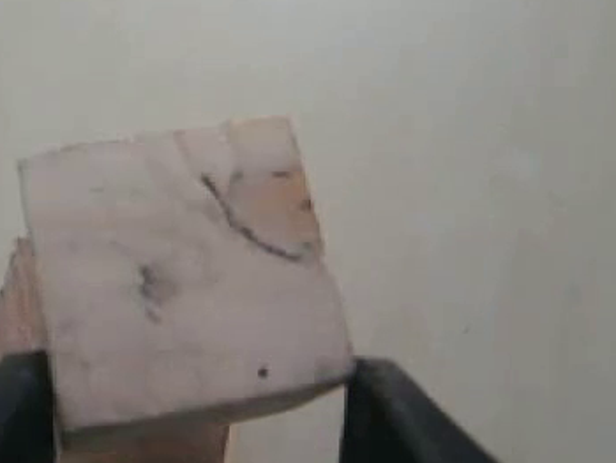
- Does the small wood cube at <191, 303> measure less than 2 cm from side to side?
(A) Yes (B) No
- (B) No
